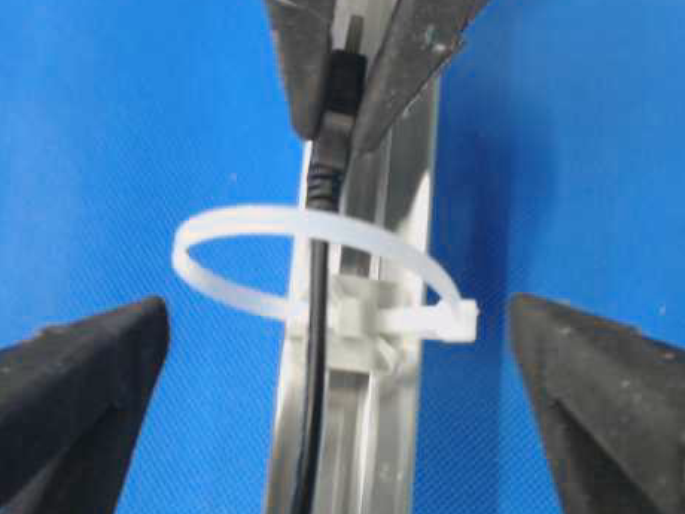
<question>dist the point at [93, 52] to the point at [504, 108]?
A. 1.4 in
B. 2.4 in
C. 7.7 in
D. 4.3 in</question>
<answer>D</answer>
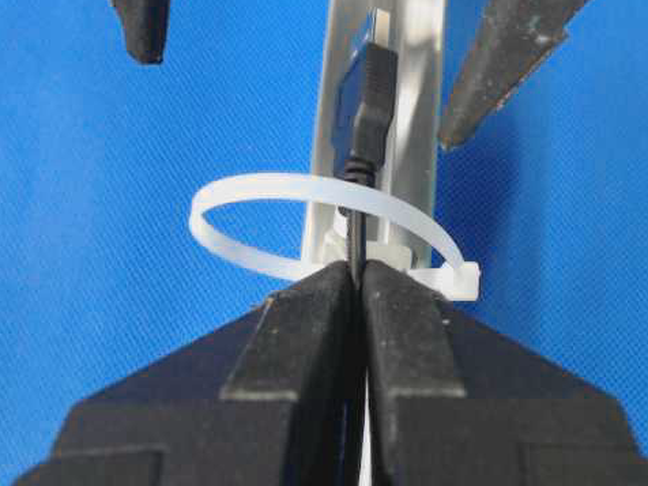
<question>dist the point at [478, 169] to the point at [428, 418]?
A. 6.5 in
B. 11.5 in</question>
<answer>A</answer>
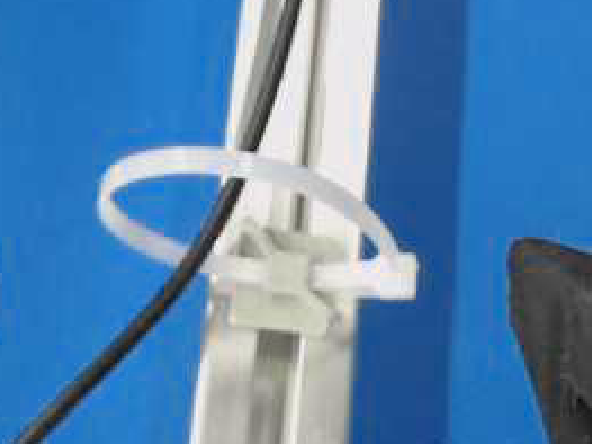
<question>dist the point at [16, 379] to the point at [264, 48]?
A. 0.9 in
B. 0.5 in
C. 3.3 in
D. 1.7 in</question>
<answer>C</answer>
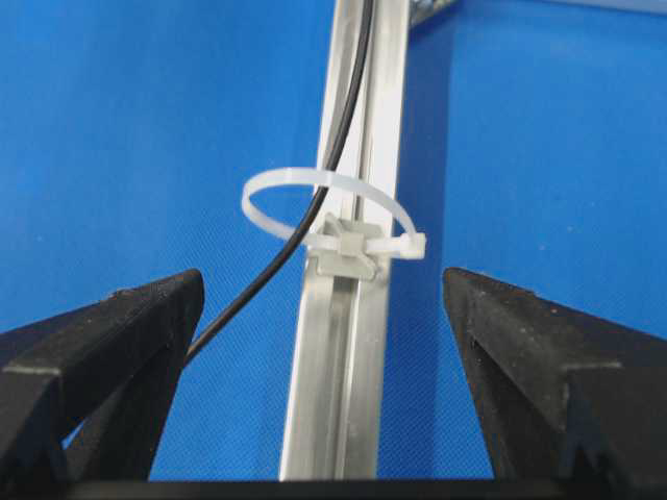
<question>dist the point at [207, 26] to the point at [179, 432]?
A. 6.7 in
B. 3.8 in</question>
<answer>A</answer>
